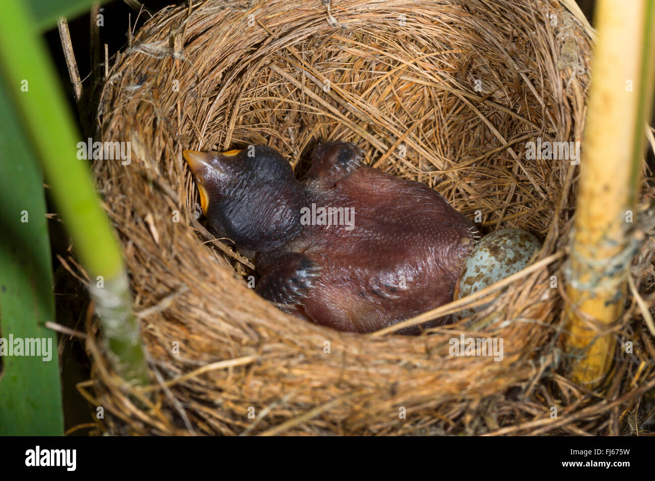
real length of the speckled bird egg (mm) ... 18
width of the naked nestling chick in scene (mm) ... 30
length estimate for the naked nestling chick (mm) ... 51
